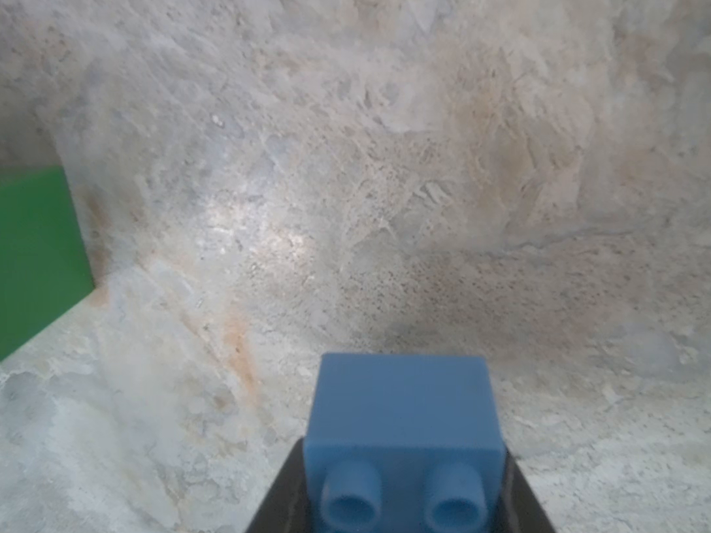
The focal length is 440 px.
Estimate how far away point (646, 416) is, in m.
0.124
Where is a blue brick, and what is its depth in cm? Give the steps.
Location: (403, 436)
Opposite edges: (304, 463), (504, 463)
Size in pixels = 504 - 304 = 200 px
Real size ≈ 3.3 cm
Depth = focal length × real size / size in pixels = 440 × 3.3 / 200 = 7.3 cm
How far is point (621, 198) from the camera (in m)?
0.106
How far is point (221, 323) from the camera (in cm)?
11.9
